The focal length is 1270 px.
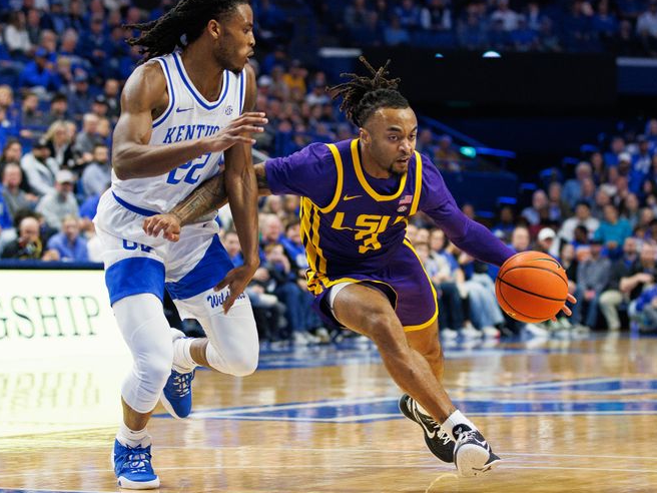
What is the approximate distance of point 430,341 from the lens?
6.18 m

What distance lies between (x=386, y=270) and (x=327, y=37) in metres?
18.2

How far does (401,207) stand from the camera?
588 cm

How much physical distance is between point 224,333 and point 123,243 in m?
0.59

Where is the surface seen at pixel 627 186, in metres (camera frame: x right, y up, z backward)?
(5.16, 1.03, -21.92)

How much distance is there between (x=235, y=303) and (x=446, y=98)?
19.0m

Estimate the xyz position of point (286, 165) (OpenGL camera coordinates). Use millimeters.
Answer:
(-190, 369, -5810)

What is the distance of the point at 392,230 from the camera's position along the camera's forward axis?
6044mm

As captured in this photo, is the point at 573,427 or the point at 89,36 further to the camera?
the point at 89,36

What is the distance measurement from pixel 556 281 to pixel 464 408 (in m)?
2.55

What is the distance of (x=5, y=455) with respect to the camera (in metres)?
6.17

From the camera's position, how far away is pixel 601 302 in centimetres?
1860

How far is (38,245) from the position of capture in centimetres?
1318

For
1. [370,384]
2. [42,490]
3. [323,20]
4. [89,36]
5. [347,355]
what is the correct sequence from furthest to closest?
[323,20]
[89,36]
[347,355]
[370,384]
[42,490]

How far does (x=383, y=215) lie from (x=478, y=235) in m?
0.48

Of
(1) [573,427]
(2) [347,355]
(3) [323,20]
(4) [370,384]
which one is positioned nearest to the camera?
(1) [573,427]

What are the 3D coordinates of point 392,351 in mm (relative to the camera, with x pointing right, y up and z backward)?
(273, -449, -5449)

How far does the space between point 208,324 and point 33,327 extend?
7302 mm

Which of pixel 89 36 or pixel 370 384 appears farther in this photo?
pixel 89 36

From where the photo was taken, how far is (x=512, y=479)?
5270 mm

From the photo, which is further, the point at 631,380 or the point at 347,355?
the point at 347,355

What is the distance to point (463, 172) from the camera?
22847 millimetres

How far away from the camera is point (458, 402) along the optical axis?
8.53m
